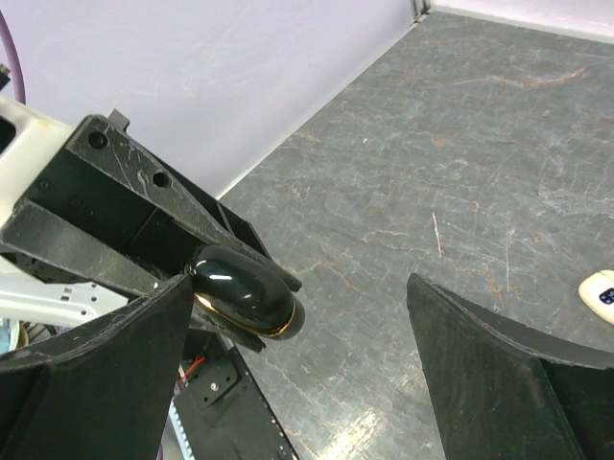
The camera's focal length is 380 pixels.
Looking at point x=214, y=76 and point x=24, y=221, what sits nearer the lens is point x=24, y=221.
Point x=67, y=324 and point x=505, y=76 sit about seven hundred eleven millimetres from each other.
As far as I can tell, point x=188, y=413 is five hundred seven millimetres from the camera.
Point x=24, y=221 and point x=188, y=413 sit about four hundred thirty-one millimetres from each other.
